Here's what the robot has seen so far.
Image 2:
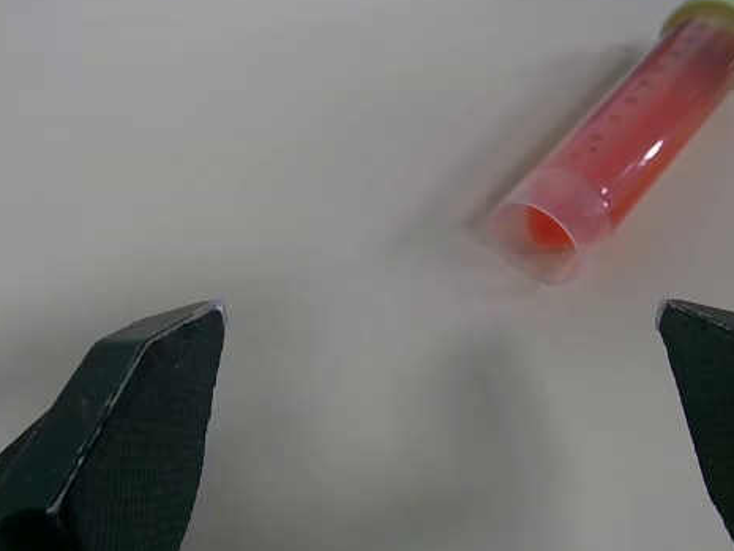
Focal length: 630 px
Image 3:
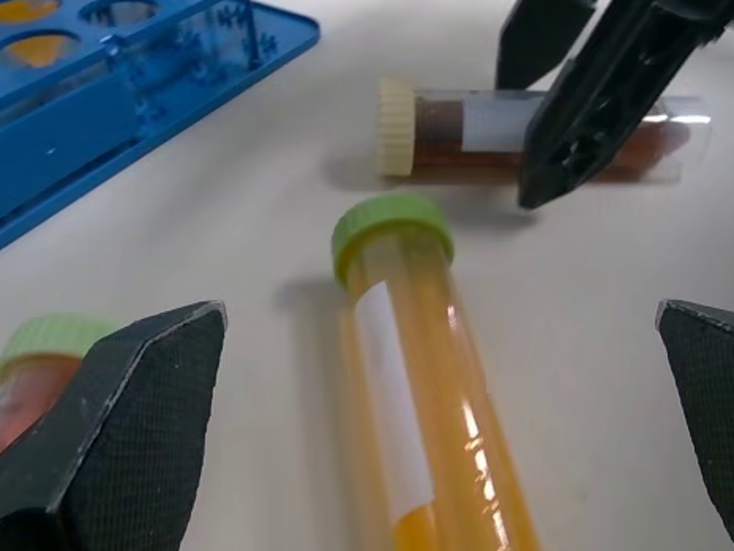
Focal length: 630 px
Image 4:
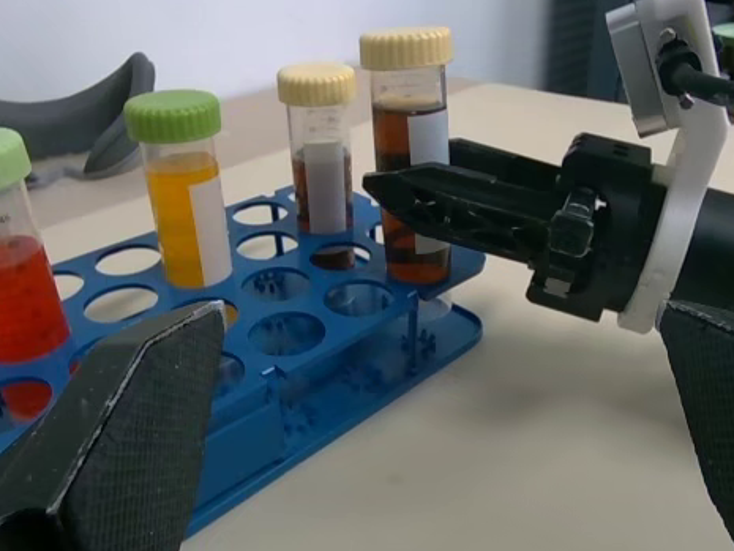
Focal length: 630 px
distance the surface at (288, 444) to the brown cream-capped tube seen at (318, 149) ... 0.126 m.
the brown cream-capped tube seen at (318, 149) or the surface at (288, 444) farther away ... The brown cream-capped tube seen at (318, 149).
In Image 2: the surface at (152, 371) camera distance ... 0.075 m.
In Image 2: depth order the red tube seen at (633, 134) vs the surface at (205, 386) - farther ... The red tube seen at (633, 134).
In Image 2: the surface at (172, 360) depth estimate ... 0.080 m.
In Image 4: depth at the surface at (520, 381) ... 0.269 m.
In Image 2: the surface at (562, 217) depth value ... 0.156 m.
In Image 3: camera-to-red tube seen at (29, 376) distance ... 0.138 m.
